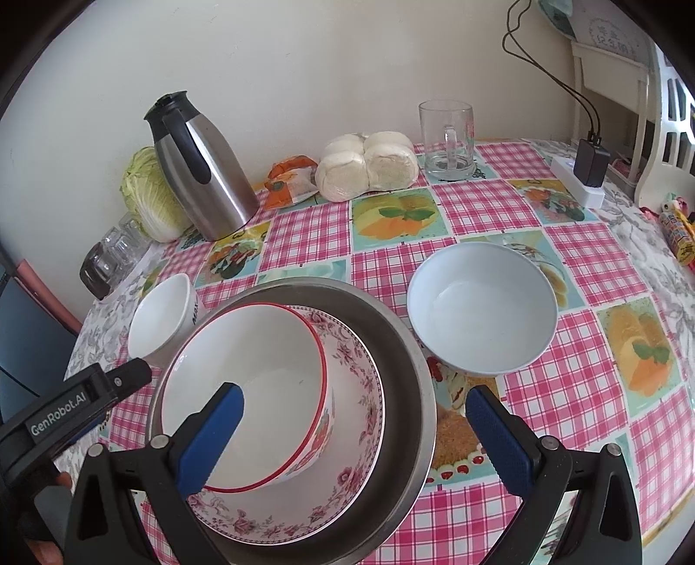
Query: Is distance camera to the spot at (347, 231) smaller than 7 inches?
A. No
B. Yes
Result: A.
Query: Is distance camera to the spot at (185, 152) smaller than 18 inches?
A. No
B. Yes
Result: B.
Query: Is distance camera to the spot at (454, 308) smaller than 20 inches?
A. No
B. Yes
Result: B.
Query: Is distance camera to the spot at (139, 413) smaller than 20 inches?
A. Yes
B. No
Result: A.
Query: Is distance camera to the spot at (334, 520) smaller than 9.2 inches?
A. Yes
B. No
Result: A.
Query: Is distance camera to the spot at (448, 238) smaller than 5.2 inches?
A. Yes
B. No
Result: B.
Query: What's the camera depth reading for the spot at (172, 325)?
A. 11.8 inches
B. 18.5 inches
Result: A.
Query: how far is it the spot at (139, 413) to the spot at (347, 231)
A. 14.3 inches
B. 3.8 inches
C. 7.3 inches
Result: A.
